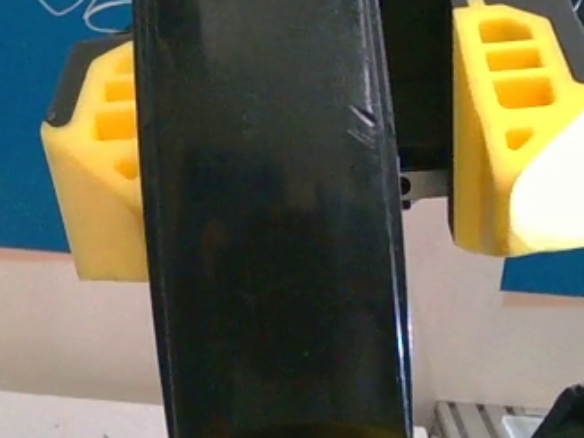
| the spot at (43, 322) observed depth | 715 millimetres. |
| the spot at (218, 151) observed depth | 71 millimetres. |
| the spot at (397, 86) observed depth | 183 millimetres. |
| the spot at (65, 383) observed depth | 727 millimetres. |
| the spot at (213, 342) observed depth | 69 millimetres. |
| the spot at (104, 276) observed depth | 134 millimetres. |
